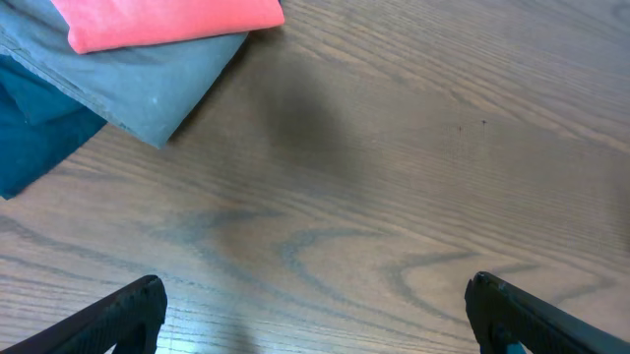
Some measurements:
sensor-to-point [357, 299] distance:
30 centimetres
point [164, 306] range from camera:
10 centimetres
farthest of point [447, 91] and point [143, 130]:
point [447, 91]
farther item, point [138, 287] vs point [127, 139]:
point [127, 139]
estimated depth of point [139, 150]:
29 centimetres
point [357, 299] to point [139, 150] straight line:
25 centimetres
